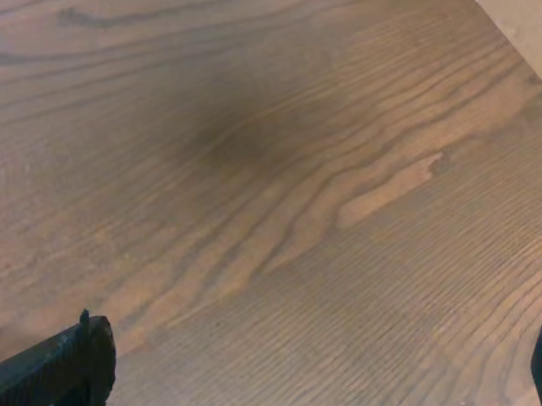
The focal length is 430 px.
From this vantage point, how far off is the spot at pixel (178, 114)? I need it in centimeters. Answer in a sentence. The distance from the camera to the spot at pixel (178, 114) comes out to 36.3 centimetres.
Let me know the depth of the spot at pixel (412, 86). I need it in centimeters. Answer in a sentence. The distance between the lens and the spot at pixel (412, 86) is 39.1 centimetres.
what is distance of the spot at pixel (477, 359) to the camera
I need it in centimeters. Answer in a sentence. From the lens, the spot at pixel (477, 359) is about 31.1 centimetres away.
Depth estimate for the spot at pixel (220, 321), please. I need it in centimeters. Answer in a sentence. The depth of the spot at pixel (220, 321) is 30.9 centimetres.
